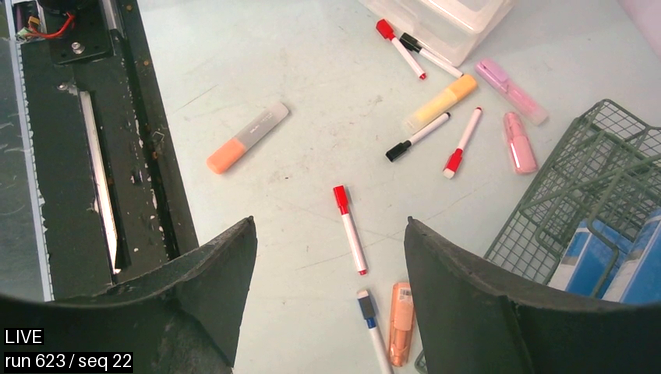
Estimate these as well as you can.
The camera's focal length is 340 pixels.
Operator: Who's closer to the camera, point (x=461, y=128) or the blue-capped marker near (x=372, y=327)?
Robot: The blue-capped marker near (x=372, y=327).
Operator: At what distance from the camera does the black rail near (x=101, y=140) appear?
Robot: 40.4 cm.
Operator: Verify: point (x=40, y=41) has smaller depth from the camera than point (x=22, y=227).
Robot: No.
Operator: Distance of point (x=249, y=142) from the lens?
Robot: 40.3 cm.
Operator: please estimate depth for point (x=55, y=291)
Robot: 35.0 cm.
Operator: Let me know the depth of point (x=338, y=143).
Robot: 42.5 cm.
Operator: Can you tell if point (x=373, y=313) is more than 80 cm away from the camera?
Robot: No.
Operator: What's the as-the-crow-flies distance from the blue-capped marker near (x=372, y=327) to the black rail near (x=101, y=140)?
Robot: 38.6 cm.
